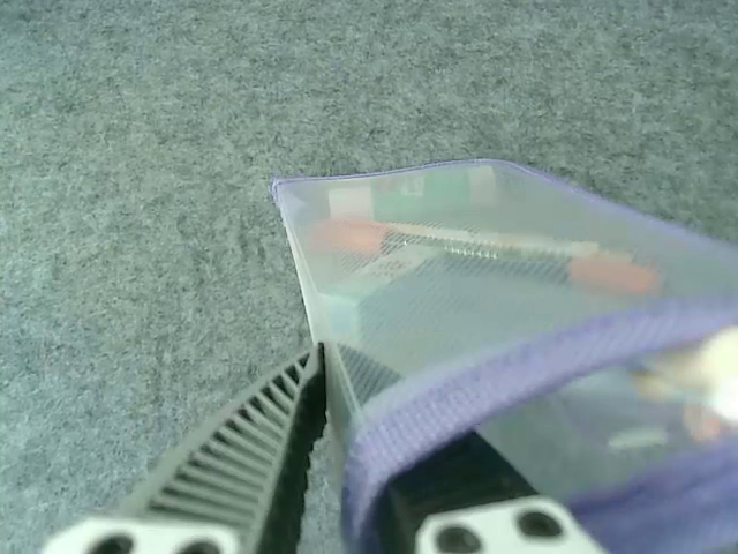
Operator: Note to self: check how much farther the point at 721,180 is from the camera than the point at 401,461. Answer in meters.
Robot: 0.194
Operator: does the point at 132,139 sit further than 0.2 m away from the lens
Return a boolean.
Robot: True
Operator: Which has the larger depth value, the point at 190,39 or the point at 49,315?
Robot: point at 190,39
Operator: Could you estimate how far the point at 76,122 is from the camera in meters?
Robot: 0.302
